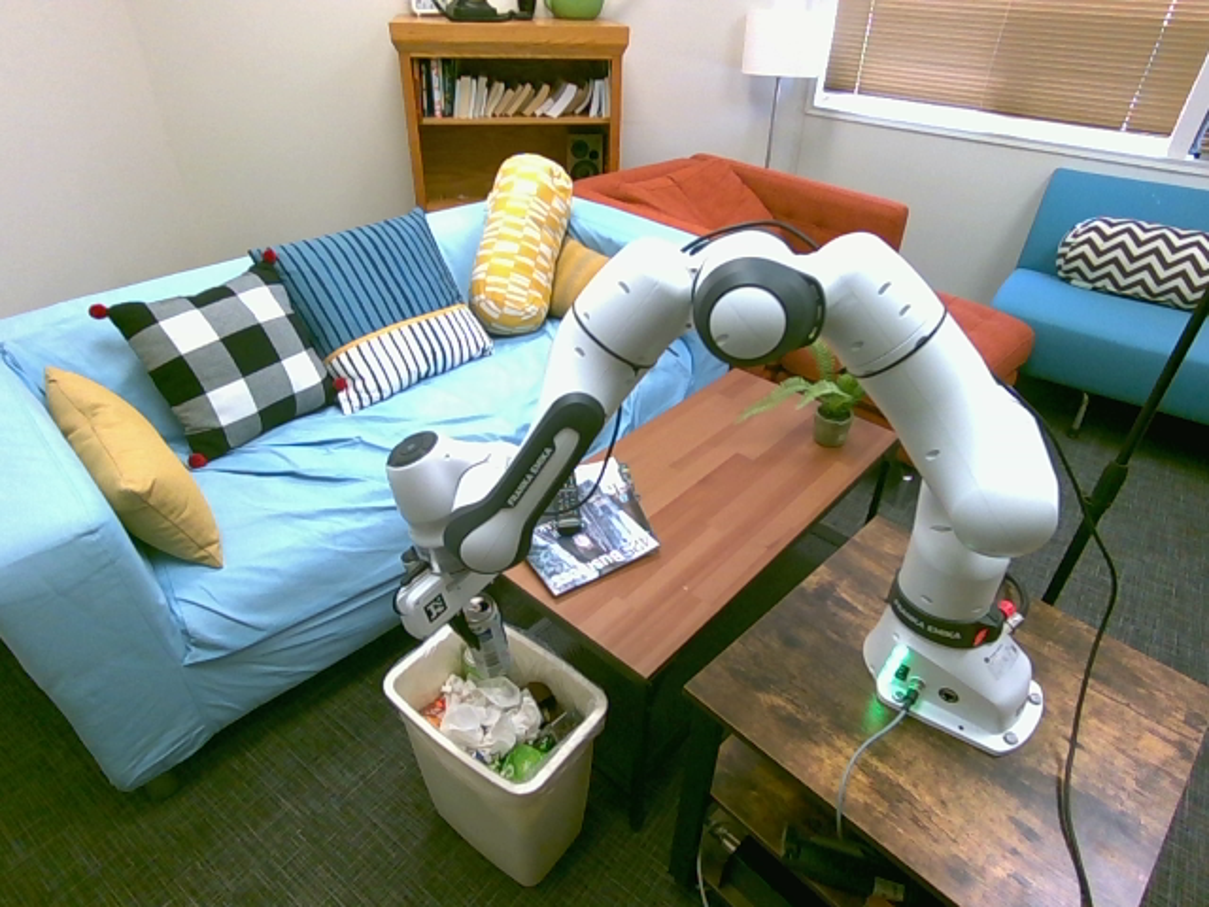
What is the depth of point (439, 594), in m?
0.989
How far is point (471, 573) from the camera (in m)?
1.024
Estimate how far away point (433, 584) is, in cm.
97.3
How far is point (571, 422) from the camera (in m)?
0.783
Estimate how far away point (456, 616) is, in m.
1.032
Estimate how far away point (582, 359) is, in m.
0.785
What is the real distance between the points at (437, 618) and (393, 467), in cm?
22.7
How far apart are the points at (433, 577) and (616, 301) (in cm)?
45.1
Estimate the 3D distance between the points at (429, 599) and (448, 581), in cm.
3.5
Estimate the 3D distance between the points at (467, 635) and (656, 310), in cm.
56.5
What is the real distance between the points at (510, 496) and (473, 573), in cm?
25.5
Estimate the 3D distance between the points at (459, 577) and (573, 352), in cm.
38.9
